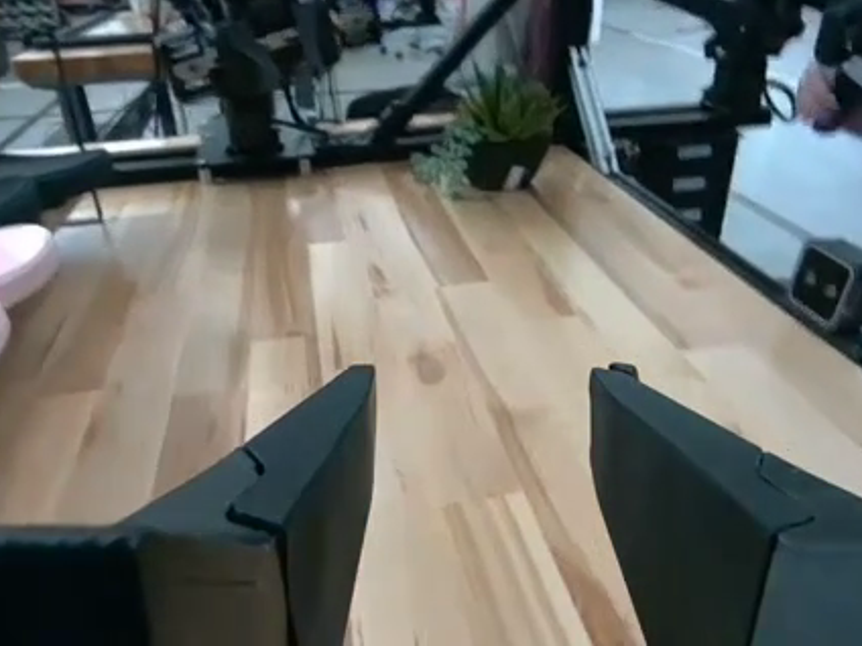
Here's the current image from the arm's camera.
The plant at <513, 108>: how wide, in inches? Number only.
3.6
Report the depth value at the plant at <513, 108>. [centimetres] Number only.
62.4
